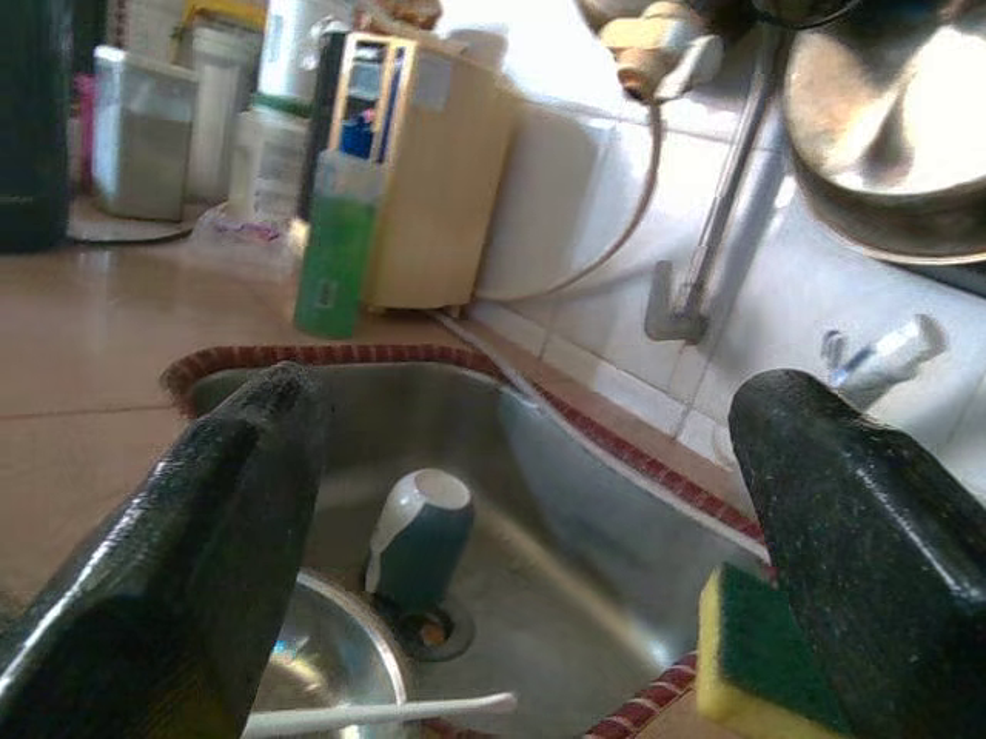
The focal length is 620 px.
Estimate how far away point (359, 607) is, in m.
0.256
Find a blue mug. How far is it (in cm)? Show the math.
Pixel: (422, 530)
Edges: (391, 605), (446, 473)
Apparent span = √((446 − 391)² + (605 − 473)²) = 143 px
Actual span ≈ 12.1 cm
Distance = focal length × actual span / apparent span = 620 × 12.1 / 143 = 52.5 cm
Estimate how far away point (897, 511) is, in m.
0.063
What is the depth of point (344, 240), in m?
0.568
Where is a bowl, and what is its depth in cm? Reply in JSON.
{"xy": [333, 658], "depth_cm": 23.7}
